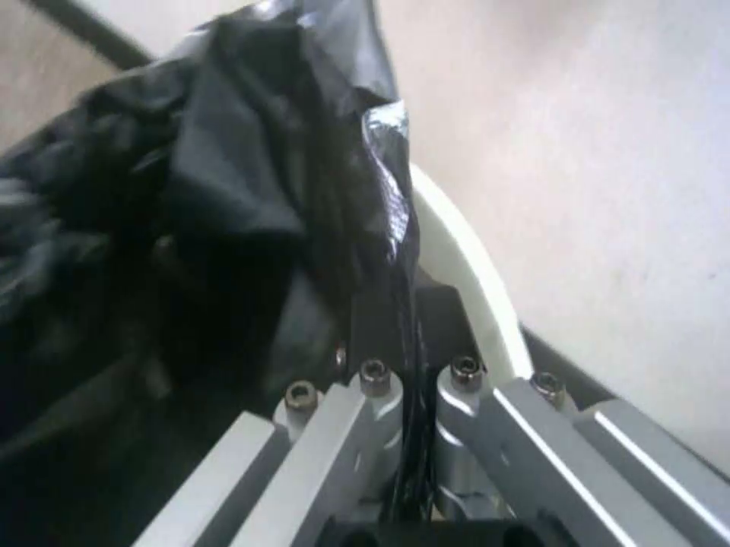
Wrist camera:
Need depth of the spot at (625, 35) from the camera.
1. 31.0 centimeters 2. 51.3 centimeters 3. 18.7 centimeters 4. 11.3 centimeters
1
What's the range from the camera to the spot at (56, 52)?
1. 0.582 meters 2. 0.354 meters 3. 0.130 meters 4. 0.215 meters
1
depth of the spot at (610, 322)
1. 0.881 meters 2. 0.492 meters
2
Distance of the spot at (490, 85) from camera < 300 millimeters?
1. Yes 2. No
2
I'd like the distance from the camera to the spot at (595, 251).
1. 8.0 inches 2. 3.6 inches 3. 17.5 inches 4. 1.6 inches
3
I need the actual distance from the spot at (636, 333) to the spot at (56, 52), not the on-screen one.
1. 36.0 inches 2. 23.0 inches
1
